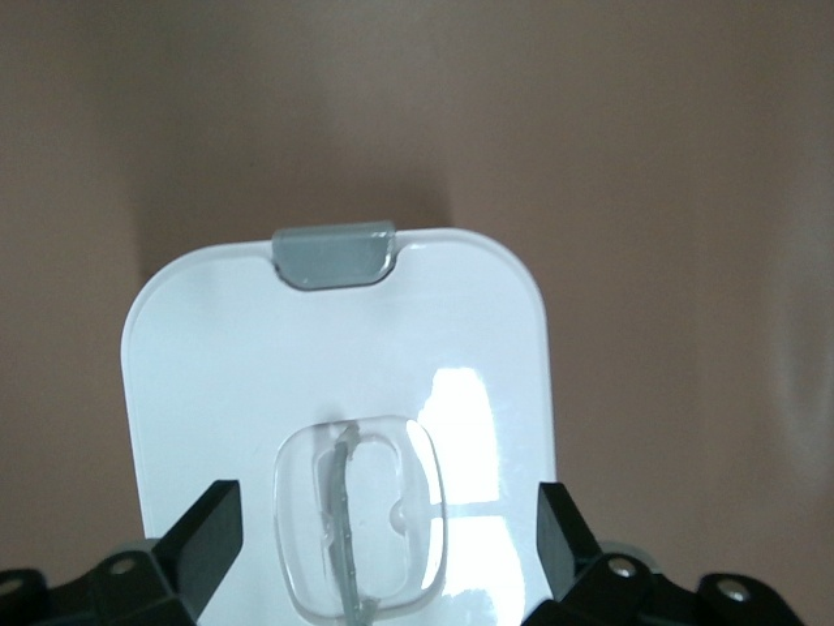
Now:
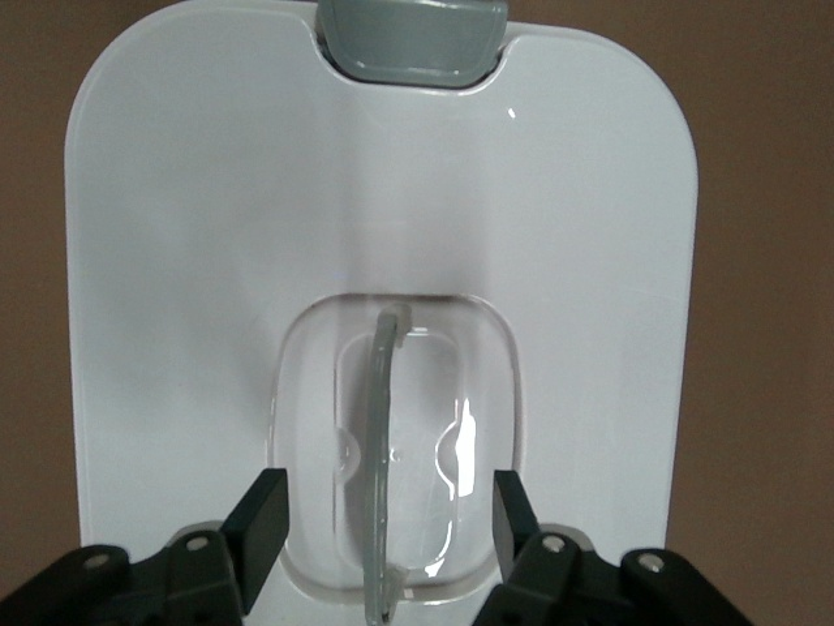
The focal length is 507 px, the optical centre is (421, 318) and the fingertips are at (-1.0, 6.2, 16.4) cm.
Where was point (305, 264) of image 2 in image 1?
[286, 409]
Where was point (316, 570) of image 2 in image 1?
[317, 607]
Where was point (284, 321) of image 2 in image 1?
[275, 448]
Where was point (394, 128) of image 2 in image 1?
[332, 316]
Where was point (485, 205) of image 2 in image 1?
[399, 354]
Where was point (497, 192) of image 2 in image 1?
[406, 345]
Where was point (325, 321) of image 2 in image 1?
[303, 443]
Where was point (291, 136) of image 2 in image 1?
[266, 331]
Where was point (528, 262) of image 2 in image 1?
[433, 387]
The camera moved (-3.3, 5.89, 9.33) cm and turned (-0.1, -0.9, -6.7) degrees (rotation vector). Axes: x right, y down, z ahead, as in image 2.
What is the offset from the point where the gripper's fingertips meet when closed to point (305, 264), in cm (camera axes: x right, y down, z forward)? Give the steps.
Match in image 1: (286, 409)
Lens distortion: small
Without the rotation = (286, 409) rotated by (0.1, 0.9, 6.7) degrees = (285, 392)
Parallax in y = 392 - 264 = 128 px
Pixels from centre = 392 - 318 = 74 px
Depth = (focal length * move down - pixels from centre * move ahead) / parallax = (507 * 5.89 - 74 * 9.33) / 128 = (2986.23 - 690.42) / 128 = 2295.81 / 128 = 17.9 cm
Right of the camera = (x - centre x) * depth / focal length = (305 - 421) * 17.9 / 507 = -4.1 cm
Down from the camera = (y - centre y) * depth / focal length = (264 - 318) * 17.9 / 507 = -1.9 cm
Offset = (right, down, depth) - fingertips = (-4.1, -1.9, 17.9) - (-1.0, 6.2, 16.4) = (-3.1, -8.1, 1.5) cm
Between the fingers? no
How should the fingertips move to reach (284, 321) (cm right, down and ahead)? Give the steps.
Match in image 1: (275, 448)
Lens distortion: small
Without the rotation = (275, 448) rotated by (0.1, 0.9, 6.7) degrees = (270, 429)
Parallax in y = 429 - 321 = 108 px
Pixels from centre = 429 - 318 = 111 px
Depth = (focal length * move down - pixels from centre * move ahead) / parallax = (507 * 5.89 - 111 * 9.33) / 108 = (2986.23 - 1035.63) / 108 = 1950.6 / 108 = 18.1 cm
Right of the camera = (x - centre x) * depth / focal length = (284 - 421) * 18.1 / 507 = -4.9 cm
Down from the camera = (y - centre y) * depth / focal length = (321 - 318) * 18.1 / 507 = 0.1 cm
Offset = (right, down, depth) - fingertips = (-4.9, 0.1, 18.1) - (-1.0, 6.2, 16.4) = (-3.9, -6.1, 1.7) cm
Between the fingers? no
